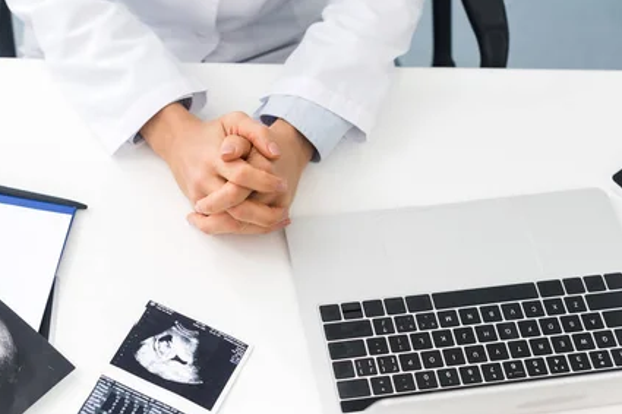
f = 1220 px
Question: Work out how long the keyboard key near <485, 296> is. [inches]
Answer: 3.6

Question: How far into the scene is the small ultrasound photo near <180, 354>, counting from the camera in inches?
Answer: 41.8

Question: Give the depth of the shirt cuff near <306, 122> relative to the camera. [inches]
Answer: 45.8

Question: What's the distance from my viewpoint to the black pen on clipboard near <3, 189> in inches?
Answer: 44.4

